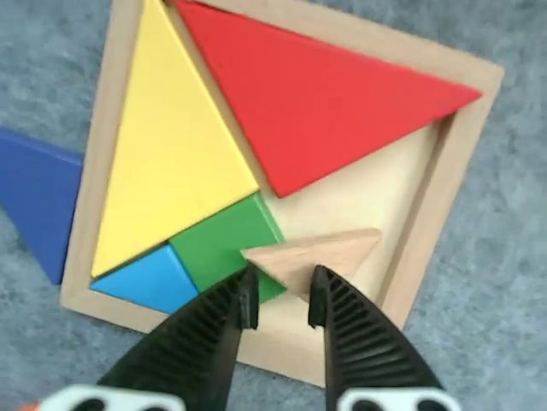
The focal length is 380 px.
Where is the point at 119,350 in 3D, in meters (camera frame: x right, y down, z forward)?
(-0.064, 0.056, 0.151)

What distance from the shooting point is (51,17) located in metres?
0.125

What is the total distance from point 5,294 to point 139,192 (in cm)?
7.4

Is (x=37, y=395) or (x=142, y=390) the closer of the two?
(x=142, y=390)

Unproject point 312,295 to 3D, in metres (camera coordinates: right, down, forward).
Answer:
(0.008, 0.026, 0.113)

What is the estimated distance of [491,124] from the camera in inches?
4.98

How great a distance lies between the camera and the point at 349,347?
8.9 centimetres

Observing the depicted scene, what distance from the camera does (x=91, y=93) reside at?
0.428 feet

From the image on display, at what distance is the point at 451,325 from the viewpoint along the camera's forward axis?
0.464 feet

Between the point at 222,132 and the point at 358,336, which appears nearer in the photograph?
the point at 358,336

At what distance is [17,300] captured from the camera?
0.487ft

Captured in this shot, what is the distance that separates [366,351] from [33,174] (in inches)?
4.63

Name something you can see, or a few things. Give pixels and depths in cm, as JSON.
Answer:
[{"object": "yellow triangle", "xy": [171, 163], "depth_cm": 12.4}, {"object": "red triangle", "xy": [316, 95], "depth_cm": 11.7}, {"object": "green square", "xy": [226, 243], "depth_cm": 13.0}, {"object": "plain wooden triangle", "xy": [311, 254], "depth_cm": 12.4}, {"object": "light blue triangle", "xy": [150, 277], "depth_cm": 13.3}, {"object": "square wooden tray", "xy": [461, 171], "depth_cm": 12.2}]

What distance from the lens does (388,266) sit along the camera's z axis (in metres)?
0.135

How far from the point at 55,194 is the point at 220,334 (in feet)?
0.259

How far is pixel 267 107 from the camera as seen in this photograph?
0.391 ft

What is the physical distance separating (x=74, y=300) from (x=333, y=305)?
94 mm
